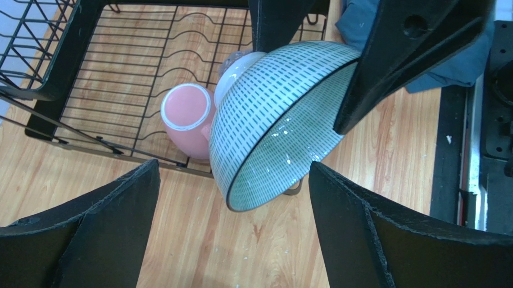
**Distance of the teal patterned ceramic bowl @ (286,107) from the gripper fingertips?
a: 2.8 centimeters
b: 5.0 centimeters**
b

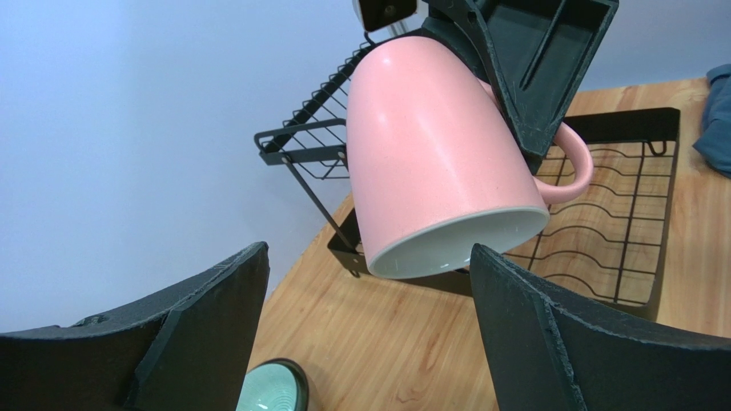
**Distance of the mug @ (450,194) from the gripper fingertips?
a: 19.0 centimeters
b: 41.2 centimeters
c: 4.0 centimeters
d: 8.8 centimeters**
c

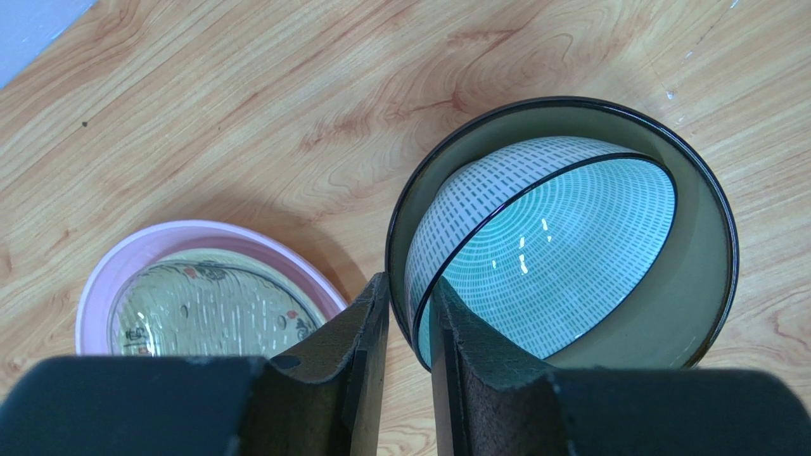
**Distance of the pink plate @ (167,238) from the gripper fingertips?
a: 15.8 centimeters
b: 22.9 centimeters**
a

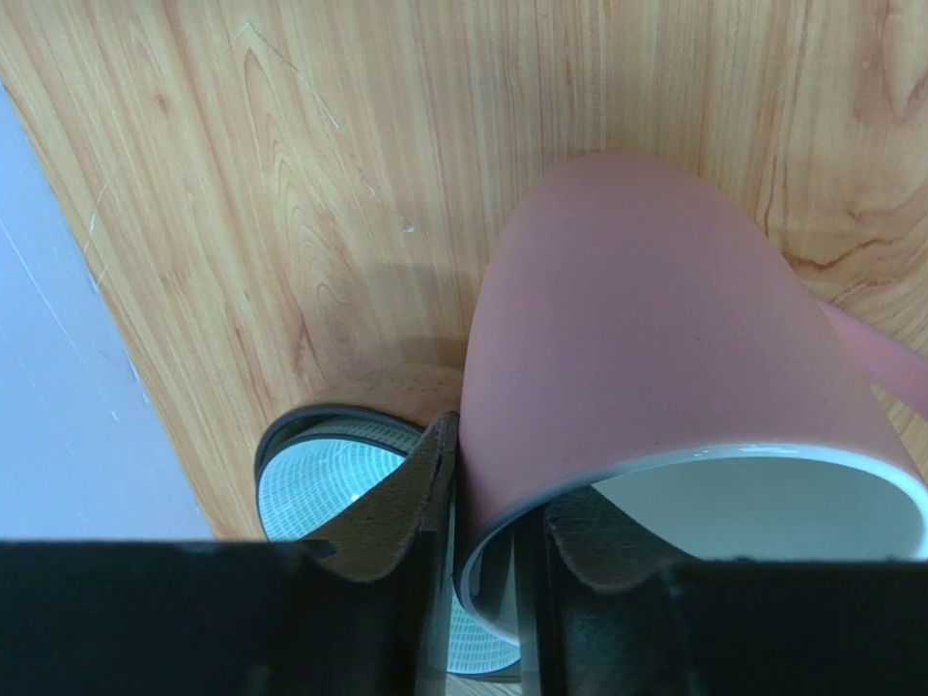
**Distance of the pink ceramic mug @ (670,378) from the gripper fingertips?
a: 3.1 centimeters
b: 22.7 centimeters
c: 11.7 centimeters
d: 6.0 centimeters**
d

